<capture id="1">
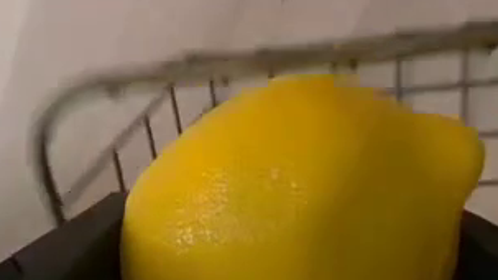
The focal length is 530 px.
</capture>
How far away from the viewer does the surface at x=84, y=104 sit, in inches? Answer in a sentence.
Along the camera's viewing axis, the surface at x=84, y=104 is 10.3 inches out.
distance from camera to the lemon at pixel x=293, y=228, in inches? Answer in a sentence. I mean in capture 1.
From the lens, the lemon at pixel x=293, y=228 is about 3.0 inches away.
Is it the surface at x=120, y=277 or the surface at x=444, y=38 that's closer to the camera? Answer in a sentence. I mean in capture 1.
Between the surface at x=120, y=277 and the surface at x=444, y=38, the one that comes first in depth is the surface at x=120, y=277.
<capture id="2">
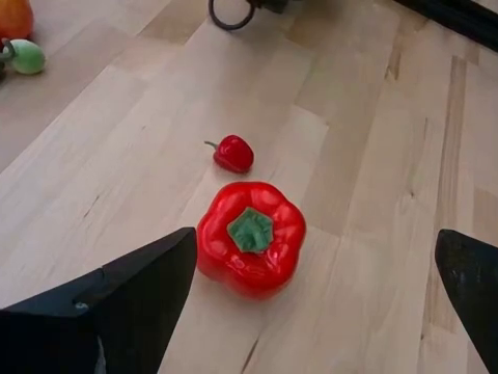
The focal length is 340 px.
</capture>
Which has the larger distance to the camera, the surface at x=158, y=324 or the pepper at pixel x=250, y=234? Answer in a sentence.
Given the surface at x=158, y=324 and the pepper at pixel x=250, y=234, the farther one from the lens is the pepper at pixel x=250, y=234.
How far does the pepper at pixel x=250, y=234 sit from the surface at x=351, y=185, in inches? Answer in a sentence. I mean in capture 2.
The estimated distance from the pepper at pixel x=250, y=234 to the surface at x=351, y=185 is 6.5 inches.
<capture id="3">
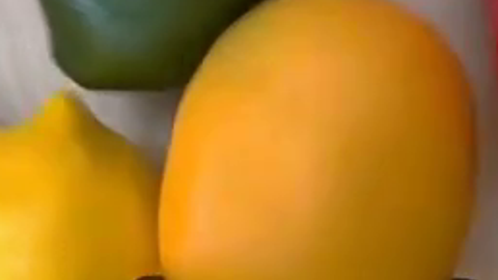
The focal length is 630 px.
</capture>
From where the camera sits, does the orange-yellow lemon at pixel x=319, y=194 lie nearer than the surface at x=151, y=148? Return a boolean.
true
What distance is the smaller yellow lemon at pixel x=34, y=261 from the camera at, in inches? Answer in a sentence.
The smaller yellow lemon at pixel x=34, y=261 is at a depth of 4.1 inches.
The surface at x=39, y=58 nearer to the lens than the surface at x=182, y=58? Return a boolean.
false
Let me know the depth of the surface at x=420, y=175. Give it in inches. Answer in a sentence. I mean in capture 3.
The range from the camera to the surface at x=420, y=175 is 3.7 inches.
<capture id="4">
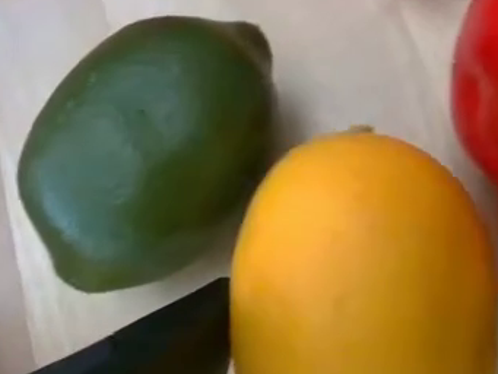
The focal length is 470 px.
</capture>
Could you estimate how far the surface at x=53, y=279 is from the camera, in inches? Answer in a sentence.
In this image, the depth of the surface at x=53, y=279 is roughly 6.4 inches.
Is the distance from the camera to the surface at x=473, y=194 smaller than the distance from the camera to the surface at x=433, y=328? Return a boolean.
false
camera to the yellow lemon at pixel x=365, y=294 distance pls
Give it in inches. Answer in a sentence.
Relative to the camera, the yellow lemon at pixel x=365, y=294 sits at a depth of 3.0 inches.
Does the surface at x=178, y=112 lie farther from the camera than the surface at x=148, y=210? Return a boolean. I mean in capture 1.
true
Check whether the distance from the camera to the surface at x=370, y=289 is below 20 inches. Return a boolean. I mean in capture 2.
true
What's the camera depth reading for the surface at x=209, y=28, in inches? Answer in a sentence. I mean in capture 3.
The depth at the surface at x=209, y=28 is 4.9 inches.
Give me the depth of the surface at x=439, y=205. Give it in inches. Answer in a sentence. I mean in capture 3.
From where the picture was taken, the surface at x=439, y=205 is about 3.8 inches away.
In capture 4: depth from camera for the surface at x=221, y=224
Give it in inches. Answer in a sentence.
The surface at x=221, y=224 sits 4.8 inches from the camera.
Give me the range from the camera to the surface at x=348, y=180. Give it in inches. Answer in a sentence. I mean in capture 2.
Looking through the camera, the surface at x=348, y=180 is about 13.4 inches away.
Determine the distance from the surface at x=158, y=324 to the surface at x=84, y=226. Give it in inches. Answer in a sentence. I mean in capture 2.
The distance from the surface at x=158, y=324 to the surface at x=84, y=226 is 8.3 inches.
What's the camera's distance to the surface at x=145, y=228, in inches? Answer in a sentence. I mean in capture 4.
The camera is separated from the surface at x=145, y=228 by 4.4 inches.
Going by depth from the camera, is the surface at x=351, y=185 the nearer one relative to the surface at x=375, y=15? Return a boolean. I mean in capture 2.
true
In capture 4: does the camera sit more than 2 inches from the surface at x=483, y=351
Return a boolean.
true
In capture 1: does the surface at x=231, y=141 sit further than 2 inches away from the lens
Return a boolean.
true
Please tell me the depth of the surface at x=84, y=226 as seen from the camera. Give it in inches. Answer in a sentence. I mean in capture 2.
The distance between the lens and the surface at x=84, y=226 is 10.8 inches.
